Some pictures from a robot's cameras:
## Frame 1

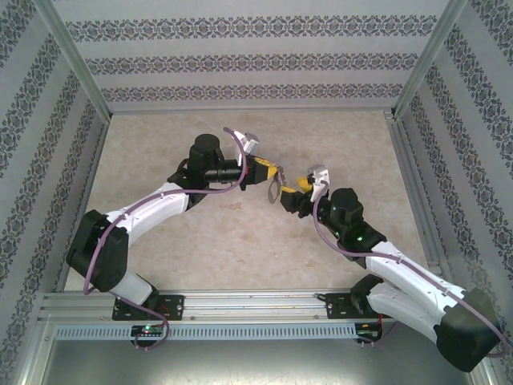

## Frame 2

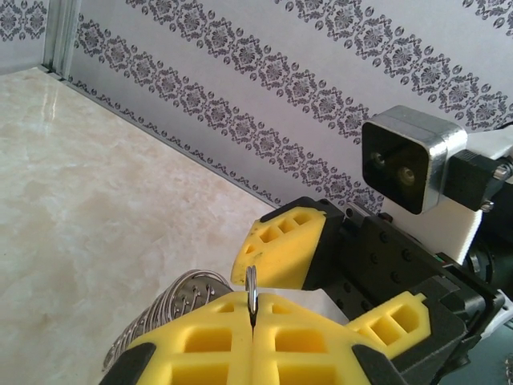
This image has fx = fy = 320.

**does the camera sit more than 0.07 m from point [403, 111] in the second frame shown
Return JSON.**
{"estimate": true}

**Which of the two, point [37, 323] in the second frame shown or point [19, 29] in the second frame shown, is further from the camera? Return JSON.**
{"estimate": "point [19, 29] in the second frame shown"}

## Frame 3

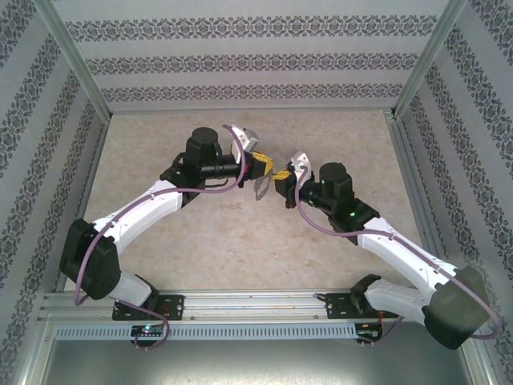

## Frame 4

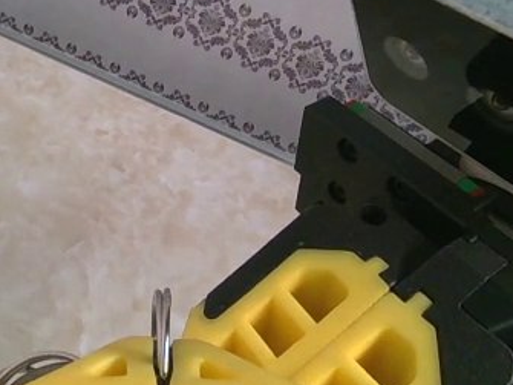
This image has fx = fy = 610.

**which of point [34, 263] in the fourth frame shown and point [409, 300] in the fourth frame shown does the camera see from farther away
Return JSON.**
{"estimate": "point [34, 263] in the fourth frame shown"}

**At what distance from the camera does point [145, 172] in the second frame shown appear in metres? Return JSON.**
{"estimate_m": 0.528}

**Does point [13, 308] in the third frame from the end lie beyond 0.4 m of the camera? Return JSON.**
{"estimate": false}

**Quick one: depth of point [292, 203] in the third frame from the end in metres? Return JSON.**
{"estimate_m": 0.199}

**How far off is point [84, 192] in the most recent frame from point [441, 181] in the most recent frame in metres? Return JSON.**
{"estimate_m": 0.405}

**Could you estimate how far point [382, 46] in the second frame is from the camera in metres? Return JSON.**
{"estimate_m": 0.531}

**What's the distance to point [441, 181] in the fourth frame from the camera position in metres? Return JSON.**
{"estimate_m": 0.143}

